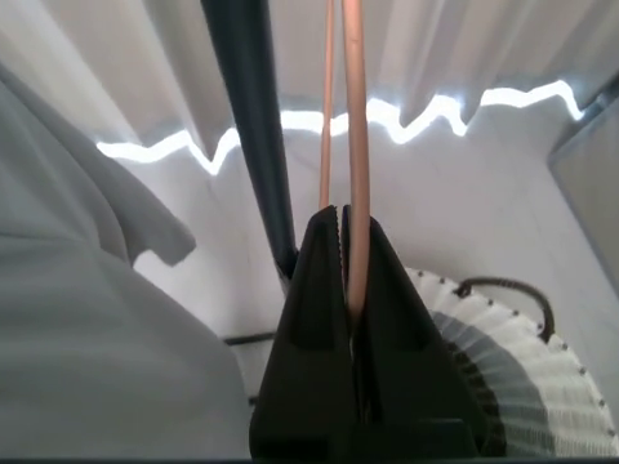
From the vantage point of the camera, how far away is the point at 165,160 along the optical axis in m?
1.245

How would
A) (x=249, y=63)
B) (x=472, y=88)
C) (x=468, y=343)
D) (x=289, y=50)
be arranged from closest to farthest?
(x=249, y=63) → (x=468, y=343) → (x=289, y=50) → (x=472, y=88)

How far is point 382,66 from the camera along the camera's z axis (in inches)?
45.02

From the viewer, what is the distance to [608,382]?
1032 millimetres

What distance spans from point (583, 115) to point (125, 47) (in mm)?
1338

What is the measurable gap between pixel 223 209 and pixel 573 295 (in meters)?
0.988

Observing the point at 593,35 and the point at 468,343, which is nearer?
the point at 468,343

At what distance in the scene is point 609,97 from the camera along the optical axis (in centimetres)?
120.8

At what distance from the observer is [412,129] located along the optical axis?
1339mm

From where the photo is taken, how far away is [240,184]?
122.2 centimetres

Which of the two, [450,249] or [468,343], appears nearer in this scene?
[468,343]

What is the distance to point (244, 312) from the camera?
1069 mm

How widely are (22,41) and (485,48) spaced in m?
1.118

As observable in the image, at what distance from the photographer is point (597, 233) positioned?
1.160m

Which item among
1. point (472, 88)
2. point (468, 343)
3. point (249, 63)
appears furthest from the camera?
point (472, 88)

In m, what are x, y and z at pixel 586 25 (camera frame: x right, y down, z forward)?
(0.772, -0.577, 1.153)

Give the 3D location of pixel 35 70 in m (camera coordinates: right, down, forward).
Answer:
(-0.610, -0.361, 0.916)

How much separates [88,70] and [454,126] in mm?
1051

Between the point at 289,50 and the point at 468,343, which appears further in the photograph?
the point at 289,50

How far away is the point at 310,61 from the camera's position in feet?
3.592

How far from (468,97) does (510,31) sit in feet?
0.823

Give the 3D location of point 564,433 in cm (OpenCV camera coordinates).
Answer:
(40.2, 31.8, 65.0)

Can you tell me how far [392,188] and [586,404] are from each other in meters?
0.776
